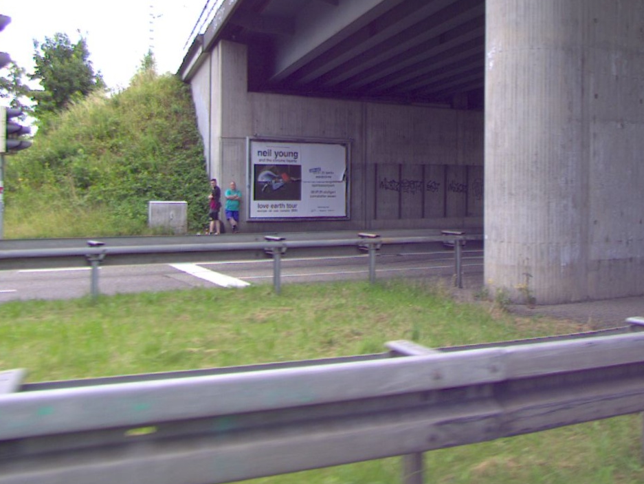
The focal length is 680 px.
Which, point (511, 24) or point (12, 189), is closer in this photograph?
point (511, 24)

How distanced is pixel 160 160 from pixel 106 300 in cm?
1869

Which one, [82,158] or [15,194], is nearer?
[15,194]

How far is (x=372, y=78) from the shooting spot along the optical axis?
24934 mm

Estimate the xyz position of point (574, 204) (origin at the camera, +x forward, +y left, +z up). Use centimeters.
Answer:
(794, -306, 43)

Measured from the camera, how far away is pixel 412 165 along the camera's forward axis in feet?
84.4

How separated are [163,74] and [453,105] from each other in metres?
13.4

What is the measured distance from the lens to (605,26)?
795 centimetres

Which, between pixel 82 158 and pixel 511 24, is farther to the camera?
pixel 82 158

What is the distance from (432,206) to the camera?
2617 centimetres

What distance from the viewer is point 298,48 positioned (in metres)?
19.9

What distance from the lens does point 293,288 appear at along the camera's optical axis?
27.6 ft

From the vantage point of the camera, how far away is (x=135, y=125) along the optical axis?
2761cm

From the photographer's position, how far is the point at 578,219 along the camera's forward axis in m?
7.98

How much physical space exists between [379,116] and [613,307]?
1842 centimetres

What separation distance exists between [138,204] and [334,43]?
8.36m

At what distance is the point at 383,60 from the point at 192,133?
31.5ft

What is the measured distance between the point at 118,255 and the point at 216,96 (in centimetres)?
1549

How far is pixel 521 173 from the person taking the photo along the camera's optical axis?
25.6 feet

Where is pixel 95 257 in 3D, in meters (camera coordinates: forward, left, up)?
(7.55, 2.40, -0.14)

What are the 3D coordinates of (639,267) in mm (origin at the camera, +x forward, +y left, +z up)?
(8502, -4134, -333)

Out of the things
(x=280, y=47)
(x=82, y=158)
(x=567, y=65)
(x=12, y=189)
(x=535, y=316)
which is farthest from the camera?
(x=82, y=158)

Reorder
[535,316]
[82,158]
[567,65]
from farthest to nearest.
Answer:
1. [82,158]
2. [567,65]
3. [535,316]
